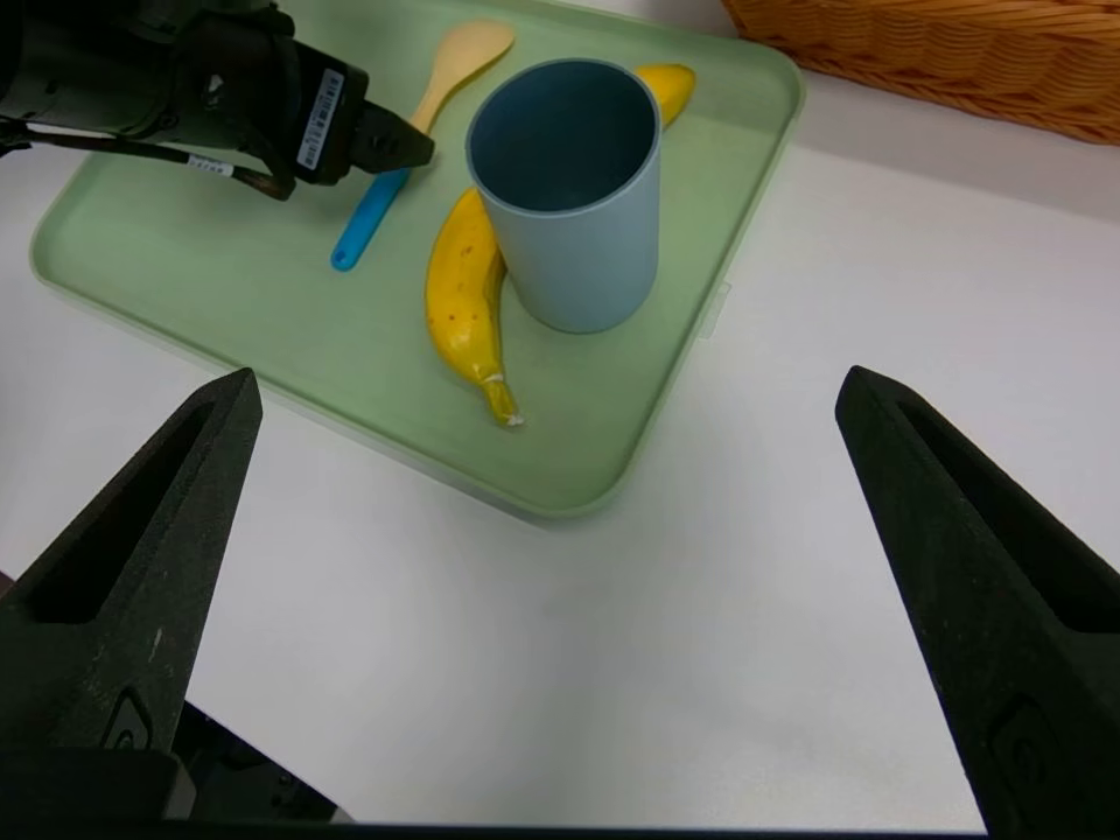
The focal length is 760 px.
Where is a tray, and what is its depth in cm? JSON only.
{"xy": [166, 243], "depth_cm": 43.7}
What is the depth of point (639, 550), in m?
0.321
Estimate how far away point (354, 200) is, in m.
0.417
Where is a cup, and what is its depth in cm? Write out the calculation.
Pixel: (565, 130)
Edge pixels: (559, 329), (566, 59)
Span in pixels = √((566 − 559)² + (329 − 59)²) = 270 px
True span ≈ 11.3 cm
Depth = focal length × true span / span in pixels = 760 × 11.3 / 270 = 31.8 cm
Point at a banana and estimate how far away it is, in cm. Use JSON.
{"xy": [467, 266], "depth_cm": 34.6}
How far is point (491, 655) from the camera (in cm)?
31.9
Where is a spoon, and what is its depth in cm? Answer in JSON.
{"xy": [477, 42], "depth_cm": 42.6}
